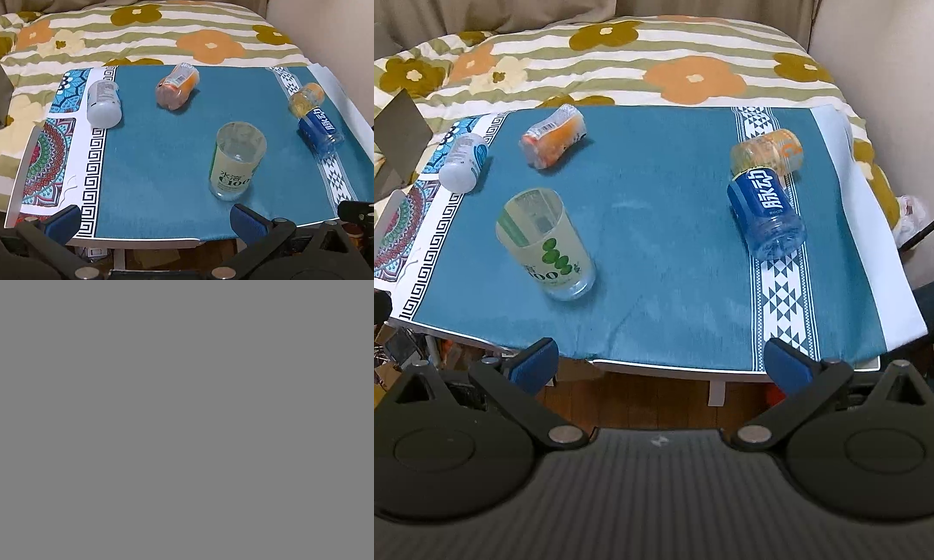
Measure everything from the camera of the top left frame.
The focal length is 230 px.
From this photo, how wide is the orange bottle seen at <177, 86>?
1. 2.6 centimetres
2. 5.6 centimetres
=> 2.
Does the white bottle seen at <103, 103> surpass 4.1 centimetres in width?
1. No
2. Yes
=> 2.
